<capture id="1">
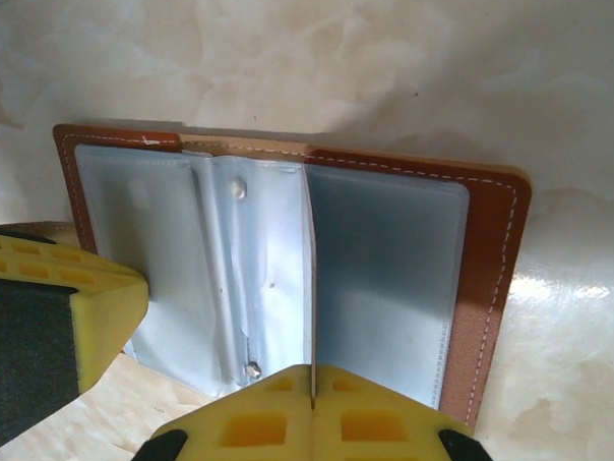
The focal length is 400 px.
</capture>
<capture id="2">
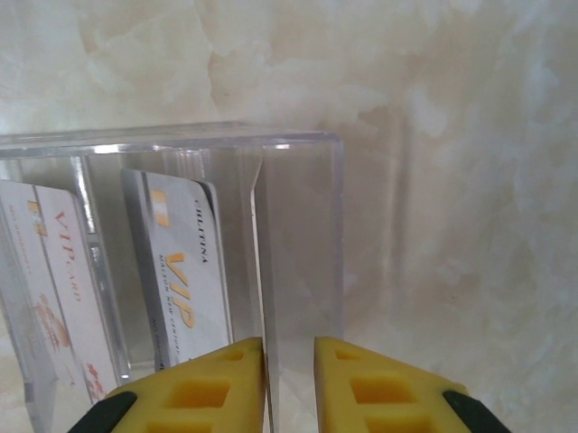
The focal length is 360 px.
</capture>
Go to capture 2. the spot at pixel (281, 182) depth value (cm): 15
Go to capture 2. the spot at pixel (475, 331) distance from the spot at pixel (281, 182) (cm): 14
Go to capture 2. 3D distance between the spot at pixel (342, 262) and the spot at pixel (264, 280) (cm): 4
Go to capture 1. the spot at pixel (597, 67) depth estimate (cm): 8
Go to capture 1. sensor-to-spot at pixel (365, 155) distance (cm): 11
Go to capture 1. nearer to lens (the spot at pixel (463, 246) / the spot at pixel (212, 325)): spot at pixel (463, 246)
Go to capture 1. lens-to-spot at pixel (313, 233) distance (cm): 12
